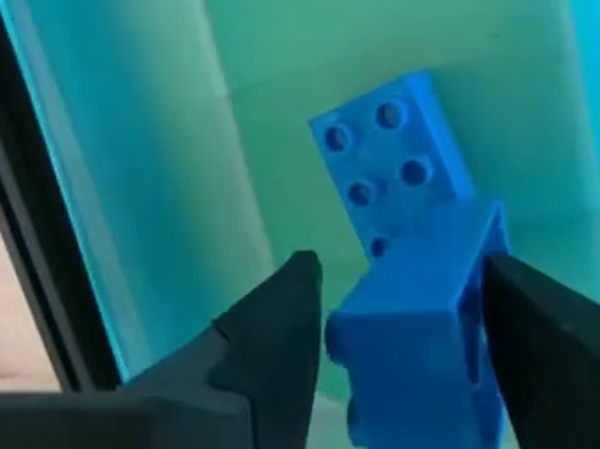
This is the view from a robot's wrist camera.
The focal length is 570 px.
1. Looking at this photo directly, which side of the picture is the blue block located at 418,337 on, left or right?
right
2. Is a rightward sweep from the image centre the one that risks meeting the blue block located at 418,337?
yes
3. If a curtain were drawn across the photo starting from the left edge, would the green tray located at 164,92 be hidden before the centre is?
yes
